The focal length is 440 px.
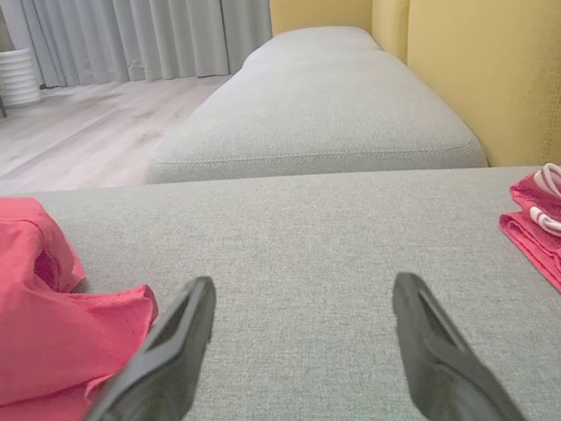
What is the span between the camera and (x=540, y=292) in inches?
10.30

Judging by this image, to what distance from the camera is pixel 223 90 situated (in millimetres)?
1175

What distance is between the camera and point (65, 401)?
0.213 metres

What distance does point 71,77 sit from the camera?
13.130ft

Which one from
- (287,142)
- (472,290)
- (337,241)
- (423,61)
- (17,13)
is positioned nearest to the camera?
(472,290)

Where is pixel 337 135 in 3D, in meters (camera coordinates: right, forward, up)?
(0.092, 0.726, 0.120)

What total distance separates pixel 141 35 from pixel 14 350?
403.1 centimetres

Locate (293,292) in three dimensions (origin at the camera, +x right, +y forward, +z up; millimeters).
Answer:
(9, 281, -53)

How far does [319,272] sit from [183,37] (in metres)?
3.877

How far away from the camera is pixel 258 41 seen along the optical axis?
3753 millimetres

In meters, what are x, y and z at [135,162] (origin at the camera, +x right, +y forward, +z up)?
(-0.594, 1.861, 0.195)

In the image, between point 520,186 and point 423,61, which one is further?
point 423,61

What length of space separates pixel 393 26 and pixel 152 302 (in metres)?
1.757

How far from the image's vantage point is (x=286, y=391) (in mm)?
214

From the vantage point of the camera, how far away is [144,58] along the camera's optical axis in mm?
3880

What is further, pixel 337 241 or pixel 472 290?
pixel 337 241

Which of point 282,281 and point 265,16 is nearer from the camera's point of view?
point 282,281

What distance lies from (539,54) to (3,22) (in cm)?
373.0

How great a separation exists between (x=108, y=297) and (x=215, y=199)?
0.204 m

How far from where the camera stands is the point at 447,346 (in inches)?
3.22

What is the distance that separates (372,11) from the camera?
272.5 cm

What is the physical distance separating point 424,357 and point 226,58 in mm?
4001

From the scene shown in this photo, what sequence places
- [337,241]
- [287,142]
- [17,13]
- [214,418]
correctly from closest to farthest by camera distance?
[214,418] → [337,241] → [287,142] → [17,13]
